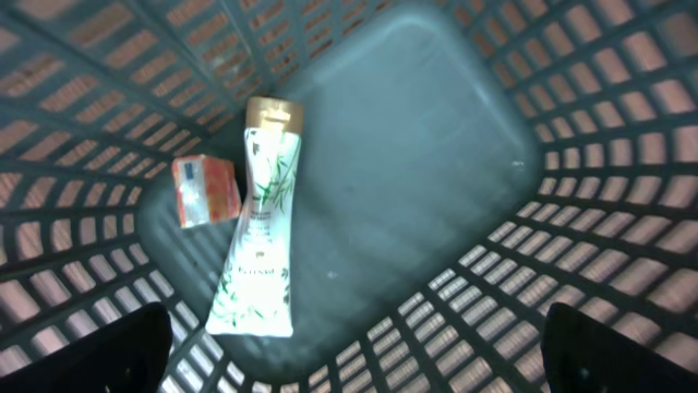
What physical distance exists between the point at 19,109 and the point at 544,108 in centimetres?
36.3

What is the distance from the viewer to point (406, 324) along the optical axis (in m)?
0.305

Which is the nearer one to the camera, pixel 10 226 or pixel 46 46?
pixel 46 46

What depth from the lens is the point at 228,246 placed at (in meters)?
0.336

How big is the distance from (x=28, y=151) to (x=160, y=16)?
0.341 feet

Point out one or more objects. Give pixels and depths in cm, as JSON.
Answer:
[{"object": "tube", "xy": [259, 218], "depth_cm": 29.0}]

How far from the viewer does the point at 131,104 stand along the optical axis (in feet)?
0.688

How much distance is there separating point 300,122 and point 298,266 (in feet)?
0.448

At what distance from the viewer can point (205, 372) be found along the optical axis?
0.282 metres

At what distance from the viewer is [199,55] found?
0.695 feet

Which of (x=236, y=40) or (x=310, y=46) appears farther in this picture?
(x=310, y=46)

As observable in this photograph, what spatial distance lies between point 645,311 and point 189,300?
33.1cm

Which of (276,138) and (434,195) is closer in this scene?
(276,138)

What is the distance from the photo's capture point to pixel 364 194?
34.7cm

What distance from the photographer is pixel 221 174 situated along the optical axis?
11.22 inches

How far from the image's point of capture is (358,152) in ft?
1.134

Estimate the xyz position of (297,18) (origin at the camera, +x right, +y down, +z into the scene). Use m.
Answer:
(-0.038, -0.126, 0.248)

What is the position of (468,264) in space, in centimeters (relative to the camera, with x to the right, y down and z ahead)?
(10.6, 6.1, 32.0)
